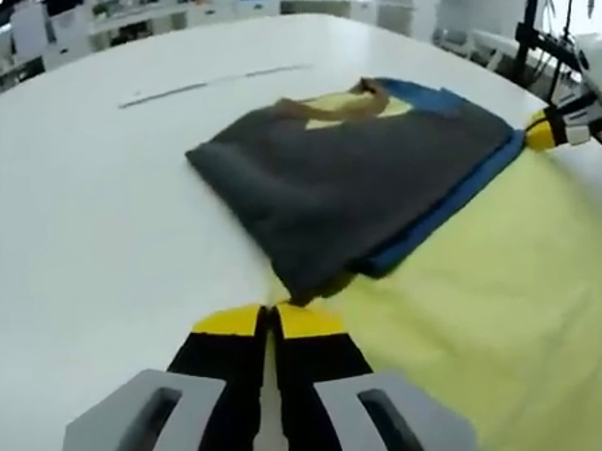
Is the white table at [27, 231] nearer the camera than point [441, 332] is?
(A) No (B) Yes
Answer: (A)
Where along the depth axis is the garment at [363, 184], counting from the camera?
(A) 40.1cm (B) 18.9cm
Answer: (B)
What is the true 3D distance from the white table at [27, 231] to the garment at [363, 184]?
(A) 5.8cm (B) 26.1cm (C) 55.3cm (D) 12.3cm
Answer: (B)
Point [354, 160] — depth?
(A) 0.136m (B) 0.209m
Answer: (B)
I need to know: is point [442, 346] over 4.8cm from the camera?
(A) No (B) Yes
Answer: (B)
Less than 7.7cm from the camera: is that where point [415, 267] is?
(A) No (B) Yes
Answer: (A)
